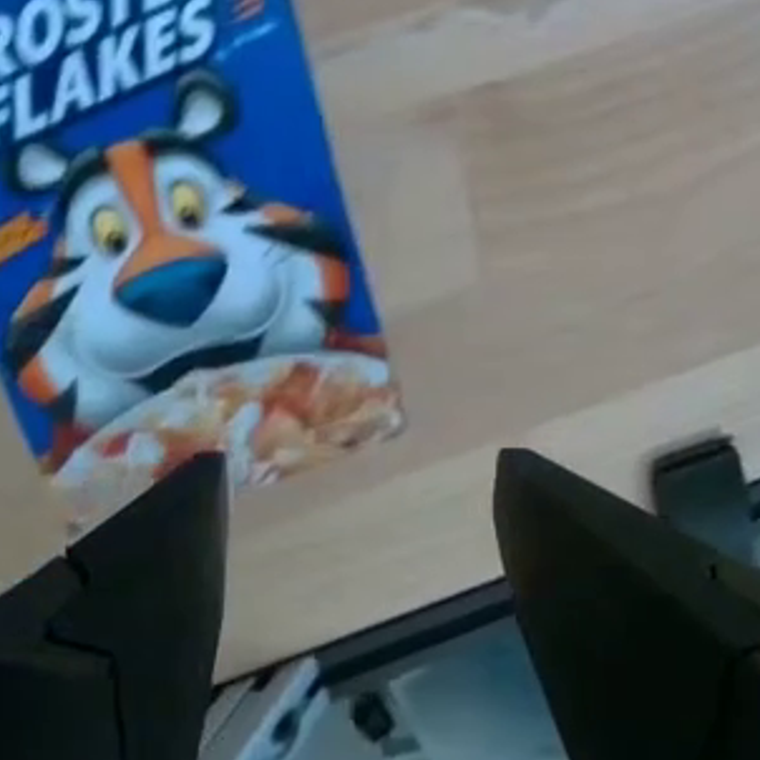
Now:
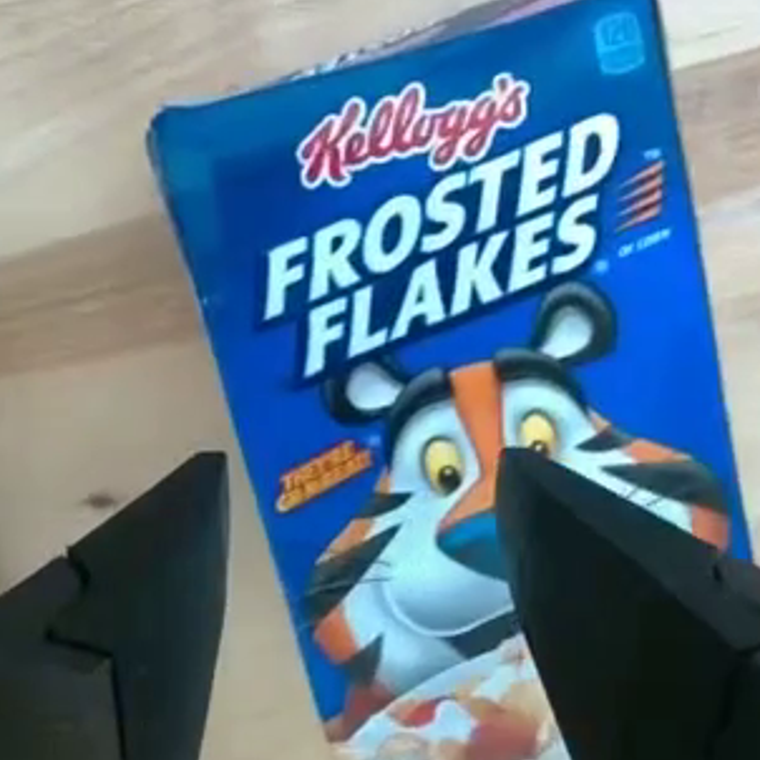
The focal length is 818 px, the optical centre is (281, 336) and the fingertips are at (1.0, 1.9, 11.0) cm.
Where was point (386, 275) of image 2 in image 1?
[39, 65]
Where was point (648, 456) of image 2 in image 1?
[281, 216]
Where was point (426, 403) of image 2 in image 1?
[88, 178]
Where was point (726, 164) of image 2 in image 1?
out of view
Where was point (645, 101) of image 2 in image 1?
out of view
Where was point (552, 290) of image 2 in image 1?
[182, 76]
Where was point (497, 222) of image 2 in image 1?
[128, 17]
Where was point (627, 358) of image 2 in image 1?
[251, 132]
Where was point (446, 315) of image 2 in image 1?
[96, 100]
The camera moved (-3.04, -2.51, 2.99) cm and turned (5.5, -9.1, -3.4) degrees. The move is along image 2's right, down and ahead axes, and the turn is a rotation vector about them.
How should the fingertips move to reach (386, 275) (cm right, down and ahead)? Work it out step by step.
Match in image 1: (39, 65)
Lens distortion: small
Corrected for the turn = (39, 65) rotated by (-5.5, 9.1, 3.4) degrees = (193, 148)
Disparity in x = 193 - 386 = -193 px
Pixels from centre = 193 - 281 = -88 px
Depth = (focal length * move right - pixels from centre * move ahead) / disparity = (818 * (-3.04) - (-88) * 2.99) / (-193) = (-2486.72 - (-263.12)) / (-193) = -2223.6 / (-193) = 11.5 cm
Right of the camera = (x - centre x) * depth / focal length = (386 - 281) * 11.5 / 818 = 1.5 cm
Down from the camera = (y - centre y) * depth / focal length = (275 - 336) * 11.5 / 818 = -0.9 cm
From the fingertips = (right, down, depth) - fingertips = (1.5, -0.9, 11.5) - (1.0, 1.9, 11.0) = (0.5, -2.8, 0.5) cm
Between the fingers? no
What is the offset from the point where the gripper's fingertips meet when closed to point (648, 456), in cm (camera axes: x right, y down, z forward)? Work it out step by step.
Match in image 1: (281, 216)
Lens distortion: small
Corrected for the turn = (281, 216) rotated by (-5.5, 9.1, 3.4) degrees = (416, 298)
Disparity in x = 416 - 648 = -232 px
Pixels from centre = 416 - 281 = 135 px
Depth = (focal length * move right - pixels from centre * move ahead) / disparity = (818 * (-3.04) - 135 * 2.99) / (-232) = (-2486.72 - 403.65) / (-232) = -2890.37 / (-232) = 12.5 cm
Right of the camera = (x - centre x) * depth / focal length = (648 - 281) * 12.5 / 818 = 5.6 cm
Down from the camera = (y - centre y) * depth / focal length = (456 - 336) * 12.5 / 818 = 1.8 cm
From the fingertips = (right, down, depth) - fingertips = (5.6, 1.8, 12.5) - (1.0, 1.9, 11.0) = (4.6, -0.1, 1.5) cm
Between the fingers? maybe
